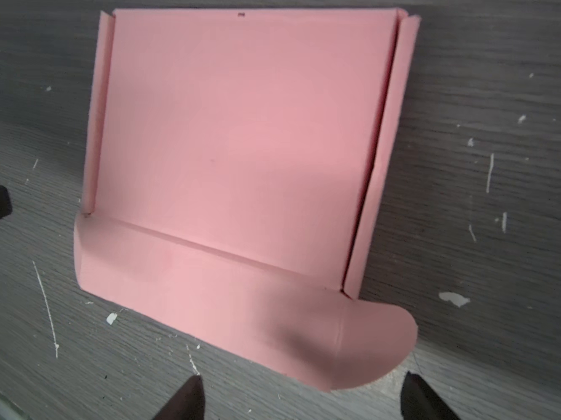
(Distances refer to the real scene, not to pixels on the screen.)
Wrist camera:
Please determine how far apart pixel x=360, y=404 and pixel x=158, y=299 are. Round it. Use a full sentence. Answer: Between pixel x=360, y=404 and pixel x=158, y=299, the distance is 0.12 meters.
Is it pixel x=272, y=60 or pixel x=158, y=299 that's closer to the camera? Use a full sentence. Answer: Between pixel x=272, y=60 and pixel x=158, y=299, the one that comes first in depth is pixel x=272, y=60.
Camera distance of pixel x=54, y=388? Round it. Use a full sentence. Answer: The distance between the lens and pixel x=54, y=388 is 0.24 meters.
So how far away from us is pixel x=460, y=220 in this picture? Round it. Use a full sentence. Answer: From where the picture was taken, pixel x=460, y=220 is about 0.13 meters away.
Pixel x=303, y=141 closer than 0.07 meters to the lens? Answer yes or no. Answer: no
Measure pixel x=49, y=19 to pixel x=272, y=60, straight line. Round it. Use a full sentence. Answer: In the real scene, pixel x=49, y=19 and pixel x=272, y=60 are separated by 0.23 meters, point to point.
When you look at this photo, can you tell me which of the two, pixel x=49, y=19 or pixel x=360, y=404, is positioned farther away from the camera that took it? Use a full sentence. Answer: Of the pair pixel x=49, y=19 and pixel x=360, y=404, the one farther out is pixel x=49, y=19.
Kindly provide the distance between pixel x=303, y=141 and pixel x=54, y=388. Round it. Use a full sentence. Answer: The direct distance between pixel x=303, y=141 and pixel x=54, y=388 works out to 0.28 meters.
